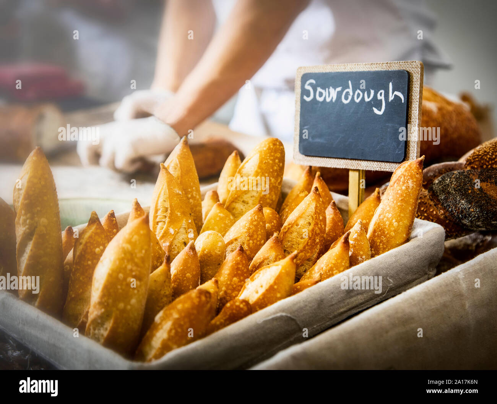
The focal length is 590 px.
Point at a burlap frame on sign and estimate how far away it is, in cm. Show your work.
Position in the image: (411, 114)
Endpoints: (293, 146), (422, 89)
Apparent span = sqrt((422 - 293)**2 + (146 - 89)**2) = 141 px
Physical span ~ 18.1 cm
Distance = focal length * physical span / apparent span = 590 * 18.1 / 141 = 75.7 cm
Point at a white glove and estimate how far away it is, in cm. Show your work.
Position in the image: (127, 143)
Endpoints: (79, 154), (176, 133)
Apparent span = sqrt((176 - 79)**2 + (154 - 133)**2) = 99 px
Physical span ~ 17.6 cm
Distance = focal length * physical span / apparent span = 590 * 17.6 / 99 = 104.9 cm
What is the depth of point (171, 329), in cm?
54.2
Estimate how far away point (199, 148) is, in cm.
110.6
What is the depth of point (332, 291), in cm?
59.9
